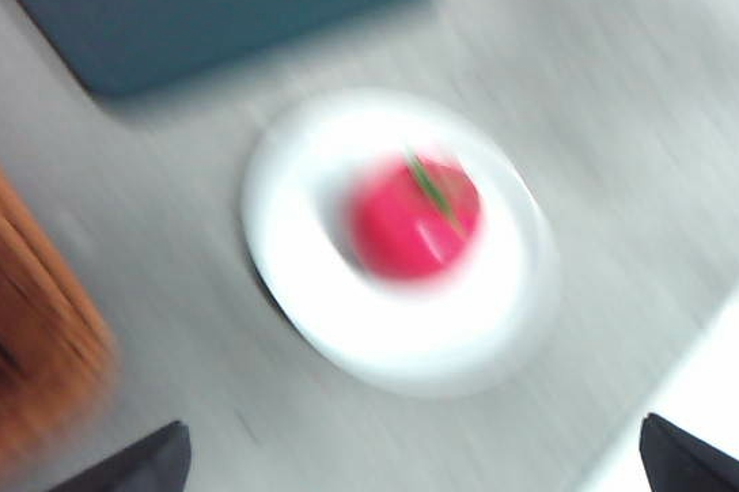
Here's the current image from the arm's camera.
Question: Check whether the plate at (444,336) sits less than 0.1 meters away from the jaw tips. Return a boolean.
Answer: false

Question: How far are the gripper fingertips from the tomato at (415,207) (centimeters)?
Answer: Estimated at 21.9 centimeters.

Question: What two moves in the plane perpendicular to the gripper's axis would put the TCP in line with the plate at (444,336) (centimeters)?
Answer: Move 1.5 centimeters to the right and 8.5 centimeters down.

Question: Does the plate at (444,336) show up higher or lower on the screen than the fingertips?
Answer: The plate at (444,336) is higher in the image.

